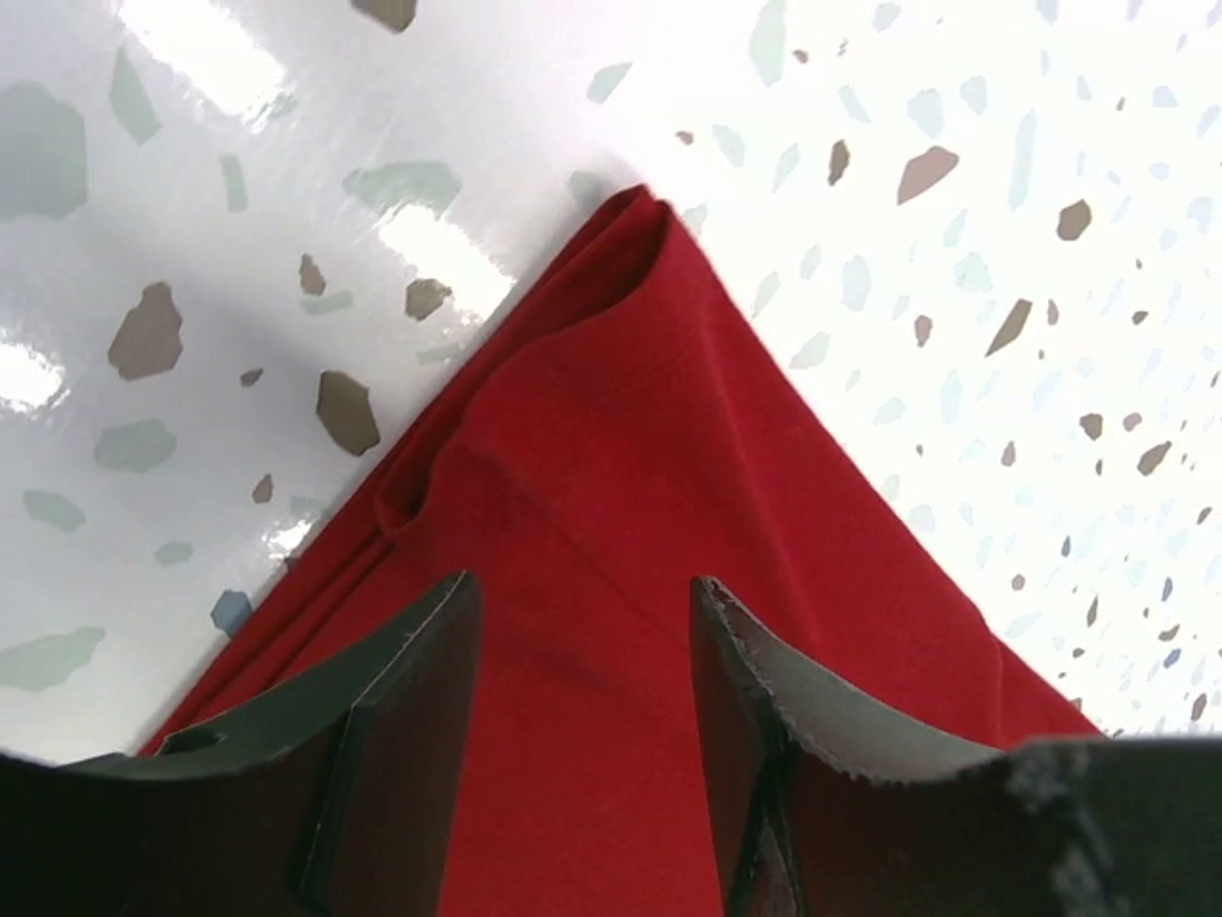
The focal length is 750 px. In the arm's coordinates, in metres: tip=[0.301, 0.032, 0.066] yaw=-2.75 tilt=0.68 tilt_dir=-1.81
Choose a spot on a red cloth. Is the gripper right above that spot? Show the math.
Red cloth: at (621, 449)
Going straight down, the gripper lands at: (506, 508)
Offset right in the image ≈ 0.031 m
Offset up in the image ≈ 0.012 m
Image right, in the arm's axes = (cos(yaw), sin(yaw)) = (cos(-2.75), sin(-2.75)) = (-0.924, -0.382)
Image up, in the arm's axes = (-sin(yaw), cos(yaw)) = (0.382, -0.924)
Move = offset right · image right + offset up · image up = 0.031 · (-0.924, -0.382) + 0.012 · (0.382, -0.924) = (-0.024, -0.023) m
Goal = tip + move = (0.301, 0.032) + (-0.024, -0.023) = (0.277, 0.009) m
Distance to move = √((-0.024)² + (-0.023)²) = 0.033 m
Lined up (within 0.02 m)? 0.033 ≥ 0.02, so no
